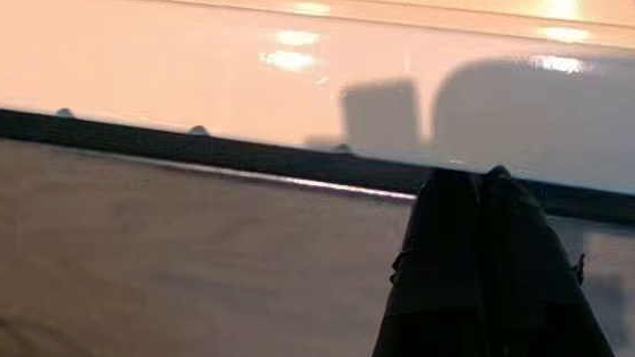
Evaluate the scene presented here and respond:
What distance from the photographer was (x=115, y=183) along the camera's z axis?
589 millimetres

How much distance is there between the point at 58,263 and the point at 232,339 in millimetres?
156

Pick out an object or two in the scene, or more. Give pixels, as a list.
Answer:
- thin dark bar handle (131, 140)

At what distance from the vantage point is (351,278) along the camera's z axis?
1.768 ft

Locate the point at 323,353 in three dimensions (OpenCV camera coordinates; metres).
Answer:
(0.005, 0.132, 0.547)

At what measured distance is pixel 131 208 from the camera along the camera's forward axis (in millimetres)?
586

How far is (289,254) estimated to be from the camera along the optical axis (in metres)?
0.55

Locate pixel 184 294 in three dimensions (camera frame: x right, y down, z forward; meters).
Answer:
(-0.102, 0.091, 0.577)

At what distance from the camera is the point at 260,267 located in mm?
558

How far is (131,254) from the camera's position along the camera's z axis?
58.8cm

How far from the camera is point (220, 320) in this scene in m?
0.57

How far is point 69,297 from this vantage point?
606 millimetres
